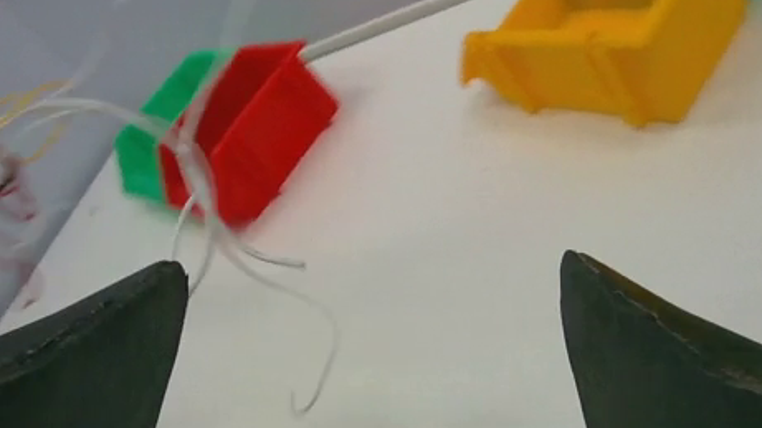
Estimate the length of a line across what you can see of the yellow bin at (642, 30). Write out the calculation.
True size ~ 15.9 cm
Opposite edges: (502, 23), (746, 6)
Size in the image = sqrt((746 - 502)**2 + (23 - 6)**2) = 245 px
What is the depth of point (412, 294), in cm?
42.4
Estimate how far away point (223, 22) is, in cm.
86.5
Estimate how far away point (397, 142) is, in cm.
54.8
